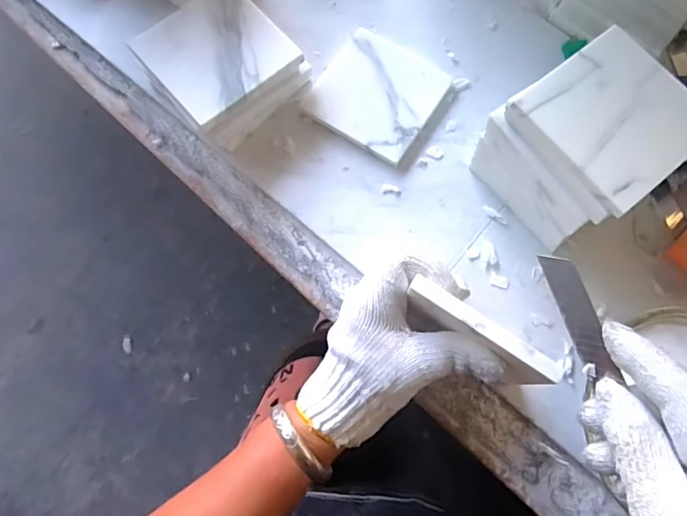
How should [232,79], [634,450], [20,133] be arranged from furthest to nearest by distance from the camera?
[20,133] → [232,79] → [634,450]

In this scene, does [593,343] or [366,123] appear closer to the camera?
[593,343]

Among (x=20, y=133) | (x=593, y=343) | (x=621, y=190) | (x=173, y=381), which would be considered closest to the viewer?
(x=593, y=343)

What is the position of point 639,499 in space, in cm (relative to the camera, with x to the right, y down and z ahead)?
(13.3, 10.7, 21.9)

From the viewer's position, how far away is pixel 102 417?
1.235 m

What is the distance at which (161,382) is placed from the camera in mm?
1259

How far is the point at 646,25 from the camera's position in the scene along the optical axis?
382 millimetres

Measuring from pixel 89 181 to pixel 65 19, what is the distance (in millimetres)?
959

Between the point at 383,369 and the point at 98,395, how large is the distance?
1125 mm

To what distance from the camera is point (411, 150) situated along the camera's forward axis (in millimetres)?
422

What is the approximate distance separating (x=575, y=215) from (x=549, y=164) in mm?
40

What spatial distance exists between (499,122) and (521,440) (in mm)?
236

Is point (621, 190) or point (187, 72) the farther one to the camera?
point (187, 72)

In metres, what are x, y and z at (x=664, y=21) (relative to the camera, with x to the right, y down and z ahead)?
(0.263, -0.194, 0.370)

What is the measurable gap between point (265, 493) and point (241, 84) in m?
0.290

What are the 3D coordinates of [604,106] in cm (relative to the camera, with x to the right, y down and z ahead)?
(17.1, -9.9, 30.3)

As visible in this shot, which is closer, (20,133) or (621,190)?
(621,190)

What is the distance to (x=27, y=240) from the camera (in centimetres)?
133.2

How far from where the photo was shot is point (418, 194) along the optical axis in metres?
0.415

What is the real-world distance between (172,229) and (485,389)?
3.581 feet

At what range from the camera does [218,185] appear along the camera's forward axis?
44.0 centimetres

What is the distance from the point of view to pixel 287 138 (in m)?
0.431

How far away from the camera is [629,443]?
0.233m
